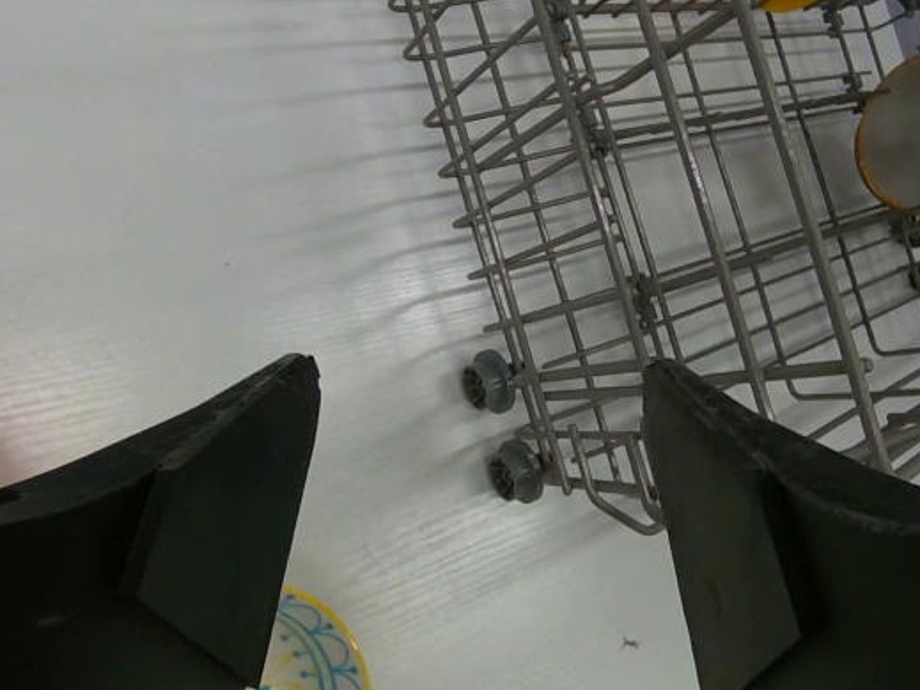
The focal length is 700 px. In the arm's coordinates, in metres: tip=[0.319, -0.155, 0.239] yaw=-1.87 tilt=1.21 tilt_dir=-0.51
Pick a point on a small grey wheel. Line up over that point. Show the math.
Small grey wheel: pixel (514, 467)
Going straight down, the gripper lands at: (277, 430)
Error right in the picture ~ 0.119 m
Error up in the picture ~ -0.018 m
Picture right, in the arm's axes = (cos(yaw), sin(yaw)) = (cos(-1.87), sin(-1.87)) = (-0.295, -0.956)
Picture up, in the arm's axes = (-sin(yaw), cos(yaw)) = (0.956, -0.295)
Move = error right * picture right + error up * picture up = 0.119 * (-0.295, -0.956) + (-0.018) * (0.956, -0.295) = (-0.052, -0.108) m
Target = tip + move = (0.319, -0.155) + (-0.052, -0.108) = (0.267, -0.263) m
Length of the move = sqrt((-0.052)**2 + (-0.108)**2) = 0.120 m
Lined up to begin with (within 0.02 m)? 0.120 >= 0.02, so no
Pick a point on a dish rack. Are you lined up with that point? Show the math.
Dish rack: pixel (644, 128)
Going straight down, the gripper lands at: (277, 430)
Error right in the picture ~ 0.227 m
Error up in the picture ~ 0.212 m
Picture right, in the arm's axes = (cos(yaw), sin(yaw)) = (cos(-1.87), sin(-1.87)) = (-0.295, -0.956)
Picture up, in the arm's axes = (-sin(yaw), cos(yaw)) = (0.956, -0.295)
Move = error right * picture right + error up * picture up = 0.227 * (-0.295, -0.956) + 0.212 * (0.956, -0.295) = (0.136, -0.280) m
Target = tip + move = (0.319, -0.155) + (0.136, -0.280) = (0.455, -0.435) m
Length of the move = sqrt(0.136**2 + (-0.280)**2) = 0.311 m
Lined up (within 0.02 m)? 0.311 >= 0.02, so no
